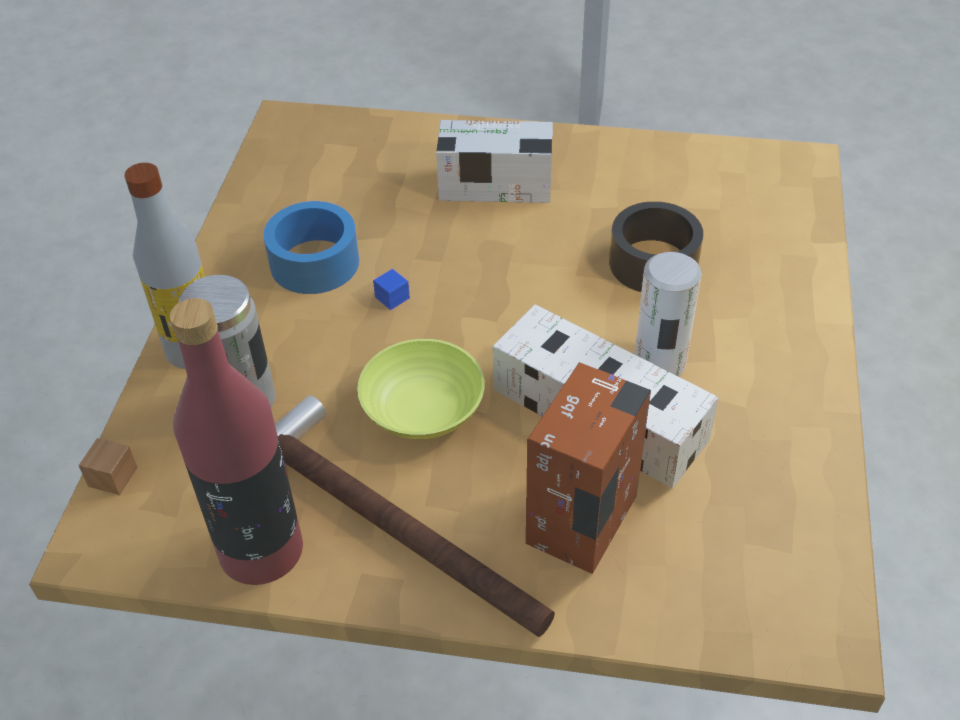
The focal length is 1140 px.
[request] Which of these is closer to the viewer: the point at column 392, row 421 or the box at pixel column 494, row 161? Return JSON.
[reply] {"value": "point at column 392, row 421"}
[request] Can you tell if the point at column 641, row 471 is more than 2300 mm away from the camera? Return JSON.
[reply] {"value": false}
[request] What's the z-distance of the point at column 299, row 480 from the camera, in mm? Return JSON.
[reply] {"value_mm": 1078}
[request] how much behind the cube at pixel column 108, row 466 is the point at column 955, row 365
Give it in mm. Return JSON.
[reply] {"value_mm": 1333}
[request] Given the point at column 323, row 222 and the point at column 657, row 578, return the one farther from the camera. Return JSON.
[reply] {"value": "point at column 323, row 222"}
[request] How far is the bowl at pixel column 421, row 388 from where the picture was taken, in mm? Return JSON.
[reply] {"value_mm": 1147}
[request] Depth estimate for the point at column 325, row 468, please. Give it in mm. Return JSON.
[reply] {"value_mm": 1056}
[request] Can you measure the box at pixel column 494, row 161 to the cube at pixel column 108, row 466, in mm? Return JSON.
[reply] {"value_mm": 543}
